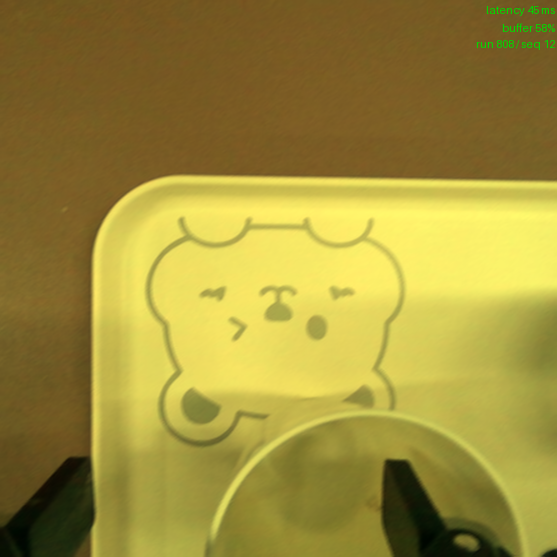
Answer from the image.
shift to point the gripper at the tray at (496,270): 4.1 inches to the right, 2.8 inches up
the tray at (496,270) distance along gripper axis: 1.9 inches
